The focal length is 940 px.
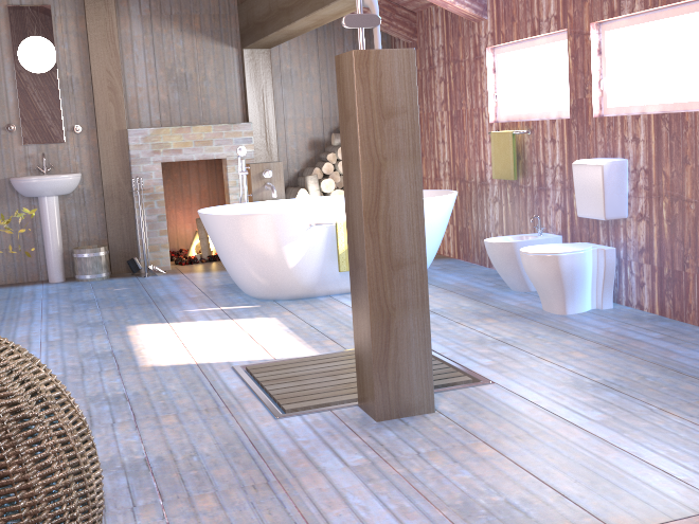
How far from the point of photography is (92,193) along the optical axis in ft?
28.4

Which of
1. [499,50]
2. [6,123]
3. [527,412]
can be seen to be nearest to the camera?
[527,412]

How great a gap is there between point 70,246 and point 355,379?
4.96m

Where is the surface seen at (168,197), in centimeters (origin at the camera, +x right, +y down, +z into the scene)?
(-190, -68, 1001)

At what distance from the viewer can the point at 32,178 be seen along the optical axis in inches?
317

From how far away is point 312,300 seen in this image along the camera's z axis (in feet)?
21.9

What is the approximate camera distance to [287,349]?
519 centimetres

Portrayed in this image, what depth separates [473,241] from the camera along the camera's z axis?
25.8ft

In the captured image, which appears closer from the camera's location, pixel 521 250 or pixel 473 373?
pixel 473 373

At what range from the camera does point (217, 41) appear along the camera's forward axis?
28.9ft

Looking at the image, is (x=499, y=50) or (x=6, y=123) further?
(x=6, y=123)

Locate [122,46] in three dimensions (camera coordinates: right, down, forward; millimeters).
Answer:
(-2041, -1947, 8571)

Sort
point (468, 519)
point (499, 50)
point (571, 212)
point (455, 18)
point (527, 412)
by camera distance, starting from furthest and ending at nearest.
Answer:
point (455, 18), point (499, 50), point (571, 212), point (527, 412), point (468, 519)

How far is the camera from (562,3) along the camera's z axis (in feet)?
19.9

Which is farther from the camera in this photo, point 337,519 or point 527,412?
point 527,412

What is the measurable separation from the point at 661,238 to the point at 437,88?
11.3 ft

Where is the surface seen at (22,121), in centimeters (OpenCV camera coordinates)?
(-285, -123, 837)

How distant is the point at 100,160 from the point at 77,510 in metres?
6.61

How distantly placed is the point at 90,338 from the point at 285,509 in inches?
127

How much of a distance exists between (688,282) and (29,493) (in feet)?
12.8

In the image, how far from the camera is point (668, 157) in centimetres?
513

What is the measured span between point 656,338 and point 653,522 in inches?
91.1

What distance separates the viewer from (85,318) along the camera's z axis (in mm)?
6576
